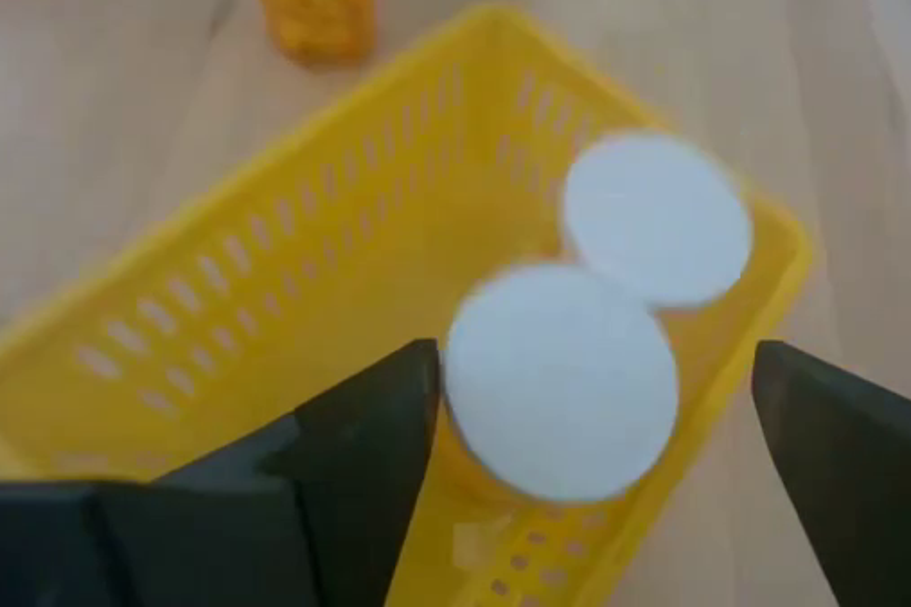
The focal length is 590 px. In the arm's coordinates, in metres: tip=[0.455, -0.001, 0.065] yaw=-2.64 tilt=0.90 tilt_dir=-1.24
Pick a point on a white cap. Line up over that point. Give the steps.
White cap: pixel (561, 378)
Spot straight below the gripper: (597, 387)
Offset right in the picture ≈ -0.008 m
Offset up in the picture ≈ 0.001 m
Picture right, in the arm's axes = (cos(yaw), sin(yaw)) = (cos(-2.64), sin(-2.64)) = (-0.877, -0.481)
Picture up, in the arm's axes = (-sin(yaw), cos(yaw)) = (0.481, -0.877)
Move = offset right * picture right + offset up * picture up = -0.008 * (-0.877, -0.481) + 0.001 * (0.481, -0.877) = (0.007, 0.003) m
New position = tip + move = (0.455, -0.001) + (0.007, 0.003) = (0.462, 0.002) m
Distance to move = sqrt(0.007^2 + 0.003^2) = 0.008 m
Lined up before the move (within 0.02 m)? 0.008 < 0.02, so yes
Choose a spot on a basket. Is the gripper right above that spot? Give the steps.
Basket: pixel (317, 266)
Spot straight below the gripper: (597, 387)
Offset right in the picture ≈ -0.064 m
Offset up in the picture ≈ 0.047 m
Picture right, in the arm's axes = (cos(yaw), sin(yaw)) = (cos(-2.64), sin(-2.64)) = (-0.877, -0.481)
Picture up, in the arm's axes = (-sin(yaw), cos(yaw)) = (0.481, -0.877)
Move = offset right * picture right + offset up * picture up = -0.064 * (-0.877, -0.481) + 0.047 * (0.481, -0.877) = (0.079, -0.010) m
New position = tip + move = (0.455, -0.001) + (0.079, -0.010) = (0.534, -0.011) m
Distance to move = sqrt(0.079^2 + (-0.010)^2) = 0.080 m
Lined up (within 0.02 m)? 0.080 >= 0.02, so no
